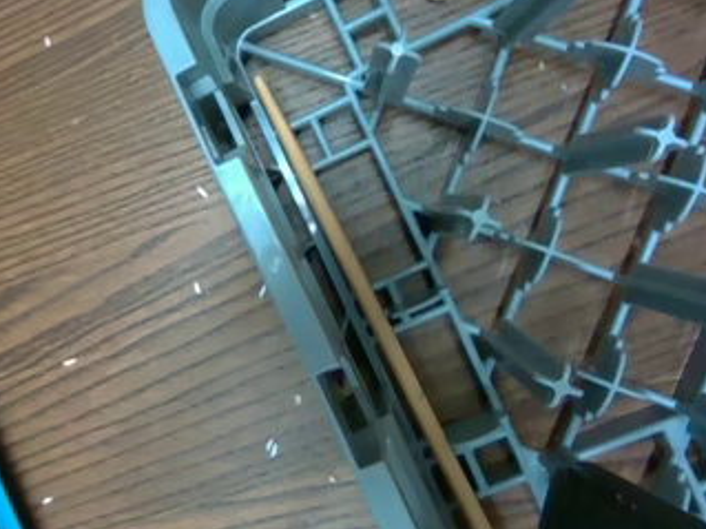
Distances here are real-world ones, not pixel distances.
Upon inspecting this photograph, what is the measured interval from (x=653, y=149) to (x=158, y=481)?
0.23 meters

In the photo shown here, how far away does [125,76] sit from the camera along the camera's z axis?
301 mm

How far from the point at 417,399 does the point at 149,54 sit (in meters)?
0.18

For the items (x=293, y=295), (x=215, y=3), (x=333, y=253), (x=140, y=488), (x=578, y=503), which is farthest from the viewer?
(x=140, y=488)

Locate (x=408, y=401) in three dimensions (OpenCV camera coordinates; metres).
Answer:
(0.021, 0.055, 0.304)

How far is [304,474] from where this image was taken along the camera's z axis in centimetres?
31.4

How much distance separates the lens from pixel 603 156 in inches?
10.25

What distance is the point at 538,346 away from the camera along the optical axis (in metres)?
0.28

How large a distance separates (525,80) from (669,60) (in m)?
0.05

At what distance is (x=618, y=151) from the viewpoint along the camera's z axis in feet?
0.81

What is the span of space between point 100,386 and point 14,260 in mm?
70

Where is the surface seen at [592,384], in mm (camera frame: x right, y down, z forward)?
(89, 45, 301)

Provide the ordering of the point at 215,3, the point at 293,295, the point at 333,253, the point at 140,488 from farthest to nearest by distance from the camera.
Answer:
the point at 140,488 → the point at 333,253 → the point at 215,3 → the point at 293,295

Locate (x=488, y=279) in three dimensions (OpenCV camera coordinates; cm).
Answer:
(5.2, 0.6, 30.7)

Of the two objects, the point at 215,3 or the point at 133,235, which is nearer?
the point at 215,3

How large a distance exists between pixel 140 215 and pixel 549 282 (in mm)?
171

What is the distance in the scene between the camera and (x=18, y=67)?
0.30 m

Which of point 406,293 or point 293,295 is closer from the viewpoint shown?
point 293,295

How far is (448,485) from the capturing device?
0.31 m

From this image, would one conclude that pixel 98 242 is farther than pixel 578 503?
Yes

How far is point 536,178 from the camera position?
304 millimetres

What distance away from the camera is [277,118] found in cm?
28.3

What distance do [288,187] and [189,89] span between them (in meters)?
0.09
